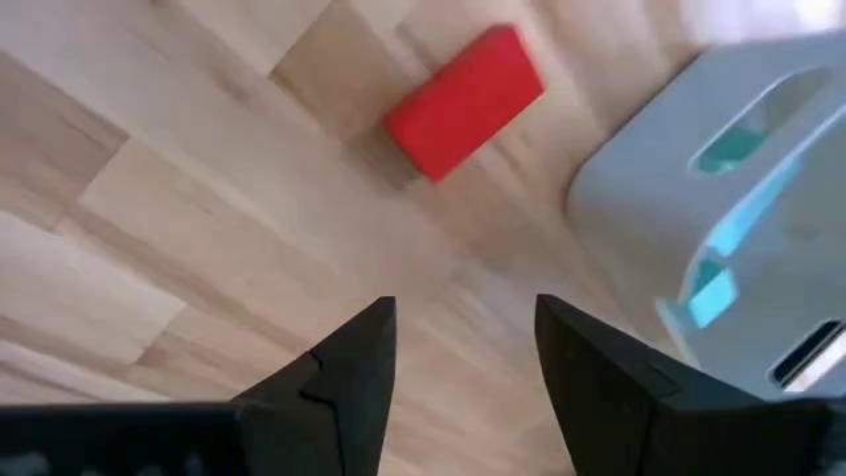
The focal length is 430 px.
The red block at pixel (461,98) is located 3.5 inches from the end effector's fingertips.
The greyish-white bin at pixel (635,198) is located 4.1 inches from the end effector's fingertips.
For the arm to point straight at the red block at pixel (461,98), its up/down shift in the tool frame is 1.9 inches up.
